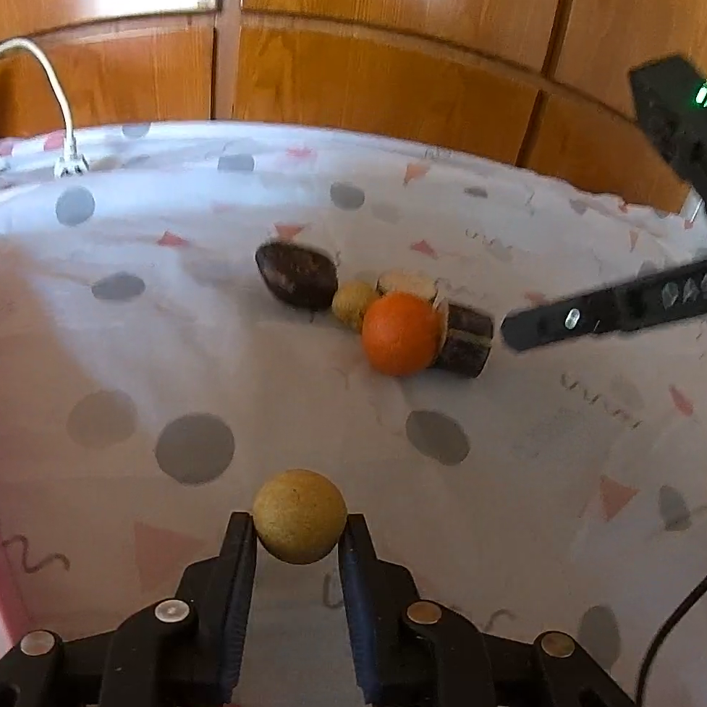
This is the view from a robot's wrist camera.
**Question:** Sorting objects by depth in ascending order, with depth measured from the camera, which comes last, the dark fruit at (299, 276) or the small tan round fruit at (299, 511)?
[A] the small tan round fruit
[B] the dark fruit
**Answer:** B

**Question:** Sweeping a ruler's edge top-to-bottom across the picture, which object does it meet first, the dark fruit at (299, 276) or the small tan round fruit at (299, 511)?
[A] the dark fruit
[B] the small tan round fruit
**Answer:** A

